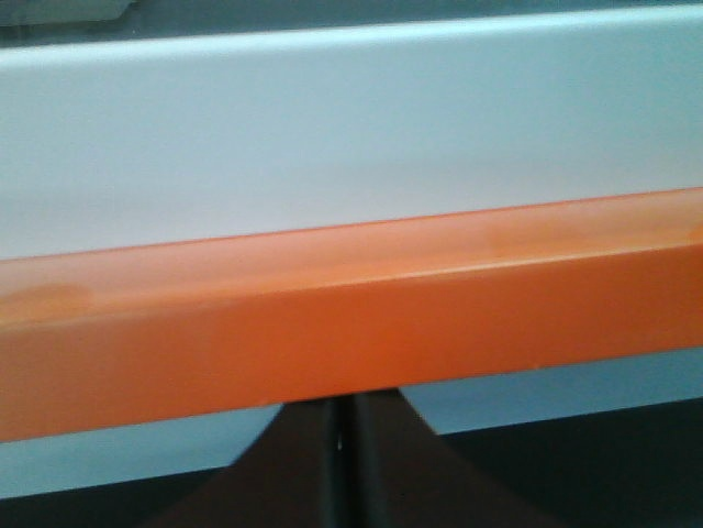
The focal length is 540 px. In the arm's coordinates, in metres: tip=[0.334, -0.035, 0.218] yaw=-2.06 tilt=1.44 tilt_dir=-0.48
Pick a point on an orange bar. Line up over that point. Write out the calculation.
Orange bar: at (352, 330)
Spot straight below the gripper: (340, 374)
Error right in the image: about 0.003 m
Error up in the image: about -0.022 m, after correcting for the viewing angle (in raw pixels, the point is above the landing spot)
Image right, in the arm's axes = (cos(yaw), sin(yaw)) = (cos(-2.06), sin(-2.06)) = (-0.470, -0.883)
Image up, in the arm's axes = (-sin(yaw), cos(yaw)) = (0.883, -0.470)
Move = error right * image right + error up * image up = 0.003 * (-0.470, -0.883) + (-0.022) * (0.883, -0.470) = (-0.021, 0.008) m
Goal = tip + move = (0.334, -0.035) + (-0.021, 0.008) = (0.313, -0.027) m
Length of the move = sqrt((-0.021)^2 + 0.008^2) = 0.022 m
Lined up already (within 0.02 m)? 0.022 >= 0.02, so no
